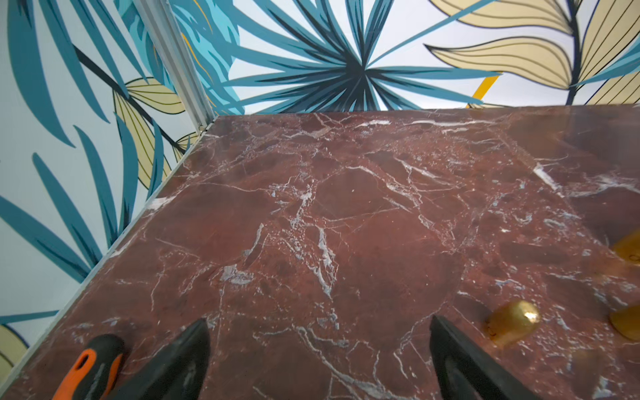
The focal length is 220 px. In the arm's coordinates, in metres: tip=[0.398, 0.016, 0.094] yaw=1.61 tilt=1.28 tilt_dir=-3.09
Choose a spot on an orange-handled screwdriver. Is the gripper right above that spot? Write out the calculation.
Orange-handled screwdriver: pixel (88, 367)
Where the gripper would land: (324, 372)
Gap right in the picture ≈ -0.152 m
Gap up in the picture ≈ 0.001 m
Picture right, in the arm's axes = (cos(yaw), sin(yaw)) = (cos(1.61), sin(1.61)) = (-0.039, 0.999)
Picture up, in the arm's axes = (-sin(yaw), cos(yaw)) = (-0.999, -0.039)
Move = gap right × picture right + gap up × picture up = -0.152 × (-0.039, 0.999) + 0.001 × (-0.999, -0.039) = (0.005, -0.152) m
Target = tip + move = (0.398, 0.016) + (0.005, -0.152) = (0.403, -0.136) m
Distance to move = √(0.005² + (-0.152)²) = 0.152 m
Lined up (within 0.02 m)? 0.152 ≥ 0.02, so no
